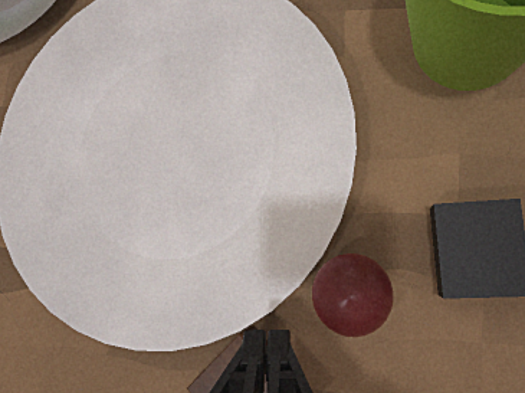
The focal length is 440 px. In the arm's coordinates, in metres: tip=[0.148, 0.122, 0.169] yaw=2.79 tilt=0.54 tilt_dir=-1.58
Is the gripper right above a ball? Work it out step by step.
Ball: at (353, 295)
Where the gripper would land: (311, 312)
Gap right in the picture ≈ 0.024 m
Gap up in the picture ≈ 0.012 m
Picture right, in the arm's axes = (cos(yaw), sin(yaw)) = (cos(2.79), sin(2.79)) = (-0.939, 0.344)
Picture up, in the arm's axes = (-sin(yaw), cos(yaw)) = (-0.344, -0.939)
Move = gap right × picture right + gap up × picture up = 0.024 × (-0.939, 0.344) + 0.012 × (-0.344, -0.939) = (-0.027, -0.003) m
Target = tip + move = (0.148, 0.122) + (-0.027, -0.003) = (0.121, 0.119) m
Distance to move = √((-0.027)² + (-0.003)²) = 0.027 m
Lined up (within 0.02 m)? 0.027 ≥ 0.02, so no
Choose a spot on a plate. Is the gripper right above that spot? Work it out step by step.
Plate: at (176, 160)
Where the gripper would land: (311, 312)
Gap right in the picture ≈ -0.076 m
Gap up in the picture ≈ 0.085 m
Picture right, in the arm's axes = (cos(yaw), sin(yaw)) = (cos(2.79), sin(2.79)) = (-0.939, 0.344)
Picture up, in the arm's axes = (-sin(yaw), cos(yaw)) = (-0.344, -0.939)
Move = gap right × picture right + gap up × picture up = -0.076 × (-0.939, 0.344) + 0.085 × (-0.344, -0.939) = (0.042, -0.106) m
Target = tip + move = (0.148, 0.122) + (0.042, -0.106) = (0.190, 0.016) m
Distance to move = √(0.042² + (-0.106)²) = 0.114 m
Lined up (within 0.02 m)? 0.114 ≥ 0.02, so no
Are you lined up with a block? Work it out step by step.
Block: at (481, 249)
Where the gripper would land: (311, 312)
Gap right in the picture ≈ 0.081 m
Gap up in the picture ≈ 0.030 m
Picture right, in the arm's axes = (cos(yaw), sin(yaw)) = (cos(2.79), sin(2.79)) = (-0.939, 0.344)
Picture up, in the arm's axes = (-sin(yaw), cos(yaw)) = (-0.344, -0.939)
Move = gap right × picture right + gap up × picture up = 0.081 × (-0.939, 0.344) + 0.030 × (-0.344, -0.939) = (-0.086, 0.000) m
Target = tip + move = (0.148, 0.122) + (-0.086, 0.000) = (0.062, 0.122) m
Distance to move = √((-0.086)² + 0.000²) = 0.086 m
Lined up (within 0.02 m)? 0.086 ≥ 0.02, so no
